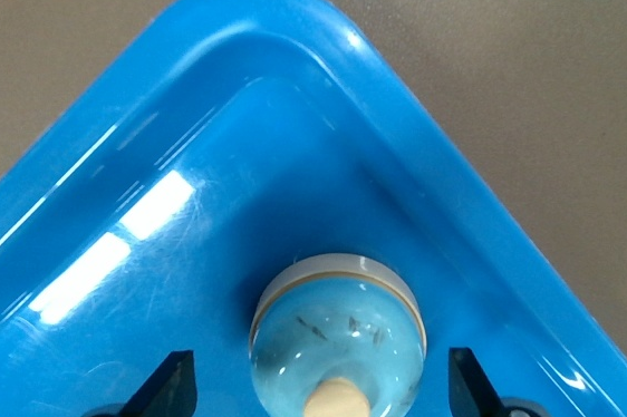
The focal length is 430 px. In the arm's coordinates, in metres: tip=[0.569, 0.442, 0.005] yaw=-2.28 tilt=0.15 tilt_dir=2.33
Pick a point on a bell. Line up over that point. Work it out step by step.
Bell: at (338, 348)
Spot straight below the gripper: (321, 357)
Offset right in the image ≈ 0.007 m
Offset up in the image ≈ 0.022 m
Image right, in the arm's axes = (cos(yaw), sin(yaw)) = (cos(-2.28), sin(-2.28)) = (-0.651, -0.759)
Image up, in the arm's axes = (-sin(yaw), cos(yaw)) = (0.759, -0.651)
Move = offset right × image right + offset up × image up = 0.007 × (-0.651, -0.759) + 0.022 × (0.759, -0.651) = (0.012, -0.020) m
Target = tip + move = (0.569, 0.442) + (0.012, -0.020) = (0.581, 0.422) m
Distance to move = √(0.012² + (-0.020)²) = 0.023 m
Lined up before moving (within 0.02 m)? 0.023 ≥ 0.02, so no
